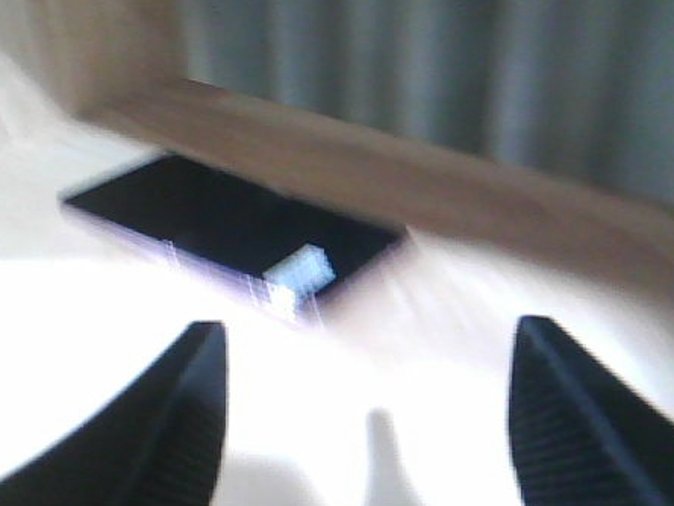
Question: Is the phone at (224, 226) more remote from the camera than pixel (196, 167)? (Y/N)
Answer: N

Question: how far away is pixel (355, 427) from the camera in this shot
Answer: Maybe 26.2 cm.

Question: Can you estimate how far the phone at (224, 226) is from pixel (196, 167)?
Answer: Estimated: 7.2 cm.

